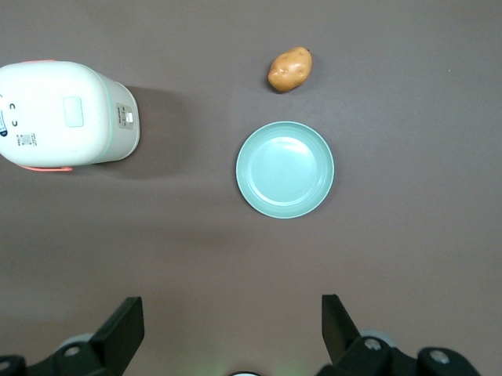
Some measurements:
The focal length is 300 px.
The approach depth from the fingertips to the small button at (74, 113) is about three hundred nineteen millimetres.
In the photo, the small button at (74, 113) is found to the left of the gripper.
In the tool frame, the small button at (74, 113)'s up/down displacement from the approach line is one hundred twenty-seven millimetres up.
